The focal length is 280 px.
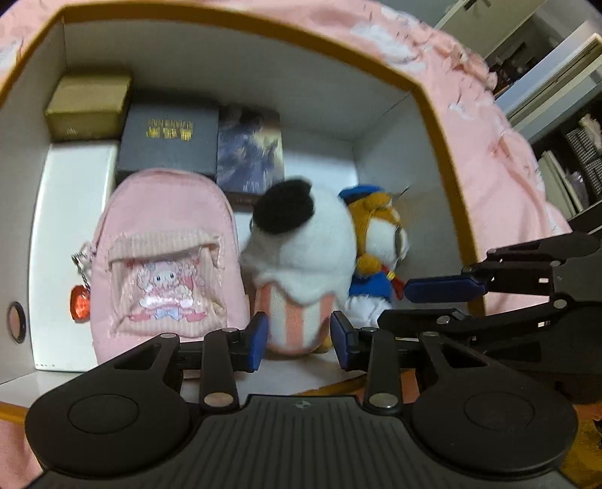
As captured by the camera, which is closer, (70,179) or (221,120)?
(70,179)

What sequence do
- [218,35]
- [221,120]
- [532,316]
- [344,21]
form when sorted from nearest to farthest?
[532,316] < [218,35] < [221,120] < [344,21]

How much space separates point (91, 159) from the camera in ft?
0.476

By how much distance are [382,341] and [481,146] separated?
339 millimetres

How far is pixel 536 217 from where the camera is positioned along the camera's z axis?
242 millimetres

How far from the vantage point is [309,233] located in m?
0.155

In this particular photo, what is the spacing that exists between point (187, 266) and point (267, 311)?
53 mm

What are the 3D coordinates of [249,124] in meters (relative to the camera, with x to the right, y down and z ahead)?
(-0.045, -0.106, 0.217)

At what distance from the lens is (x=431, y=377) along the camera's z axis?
0.232 feet

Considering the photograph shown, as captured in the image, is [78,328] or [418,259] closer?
[78,328]

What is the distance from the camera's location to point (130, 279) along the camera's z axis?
0.123m

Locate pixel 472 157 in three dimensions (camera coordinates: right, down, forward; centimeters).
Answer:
(19.7, -10.9, 27.2)

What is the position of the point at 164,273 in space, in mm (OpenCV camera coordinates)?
(-71, 12, 133)

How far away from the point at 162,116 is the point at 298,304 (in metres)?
0.166

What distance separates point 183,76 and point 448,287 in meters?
0.245

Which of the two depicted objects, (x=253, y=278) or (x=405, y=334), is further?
(x=253, y=278)

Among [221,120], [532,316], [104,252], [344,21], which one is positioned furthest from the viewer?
[344,21]

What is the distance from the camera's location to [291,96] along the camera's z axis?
0.714ft

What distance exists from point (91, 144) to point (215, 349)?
17.2 centimetres

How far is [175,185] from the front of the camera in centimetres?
15.2

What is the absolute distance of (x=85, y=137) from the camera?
0.142 metres

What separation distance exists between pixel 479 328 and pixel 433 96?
22.55 inches

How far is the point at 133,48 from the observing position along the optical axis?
128 millimetres
